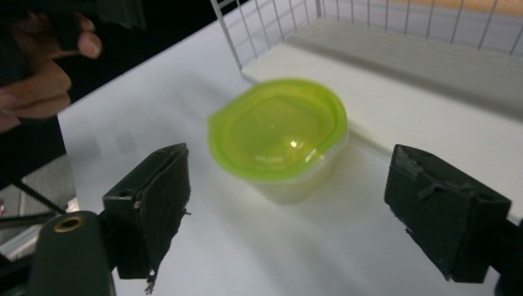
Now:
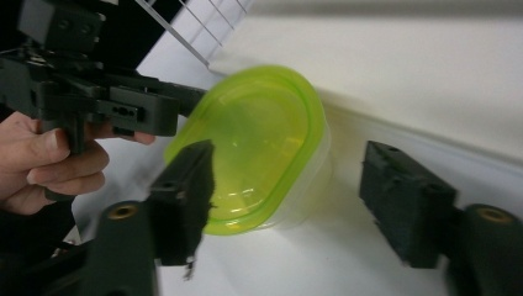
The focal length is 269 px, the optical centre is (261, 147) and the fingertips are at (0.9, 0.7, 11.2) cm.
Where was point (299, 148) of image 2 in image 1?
[318, 143]
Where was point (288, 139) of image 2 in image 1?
[311, 136]
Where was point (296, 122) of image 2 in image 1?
[323, 126]
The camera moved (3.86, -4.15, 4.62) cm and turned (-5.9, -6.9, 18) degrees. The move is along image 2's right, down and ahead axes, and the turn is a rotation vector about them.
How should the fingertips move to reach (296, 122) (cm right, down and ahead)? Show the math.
In image 1: (323, 126)
Lens distortion: small
Without the rotation = (323, 126) rotated by (5.9, 6.9, -18) degrees = (345, 73)
Disparity in x = 345 − 296 = 49 px
Pixels from centre = 345 − 261 = 84 px
Depth = (focal length × move right − pixels from centre × move ahead) ÷ disparity = (269 × 3.86 − 84 × 4.62) ÷ 49 = (1038.34 − 388.08) ÷ 49 = 650.26 ÷ 49 = 13.3 cm
Right of the camera = (x − centre x) × depth ÷ focal length = (296 − 261) × 13.3 ÷ 269 = 1.7 cm
Down from the camera = (y − centre y) × depth ÷ focal length = (122 − 147) × 13.3 ÷ 269 = -1.2 cm
Offset = (right, down, depth) − fingertips = (1.7, -1.2, 13.3) − (0.9, 0.7, 11.2) = (0.8, -1.9, 2.1) cm
Between the fingers? no
